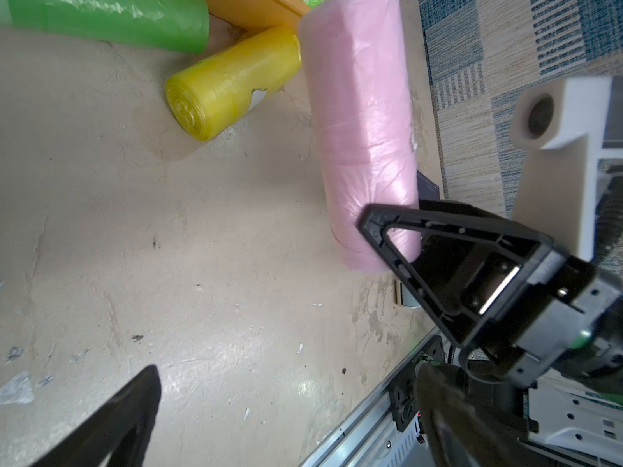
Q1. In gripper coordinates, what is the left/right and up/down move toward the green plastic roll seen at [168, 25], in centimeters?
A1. Left 8.5 centimeters / up 12.4 centimeters.

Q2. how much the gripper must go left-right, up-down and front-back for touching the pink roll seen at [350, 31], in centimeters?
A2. Right 3.0 centimeters / up 11.0 centimeters / forward 9.4 centimeters.

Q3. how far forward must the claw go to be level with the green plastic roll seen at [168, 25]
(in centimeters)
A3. 16.2 centimeters.

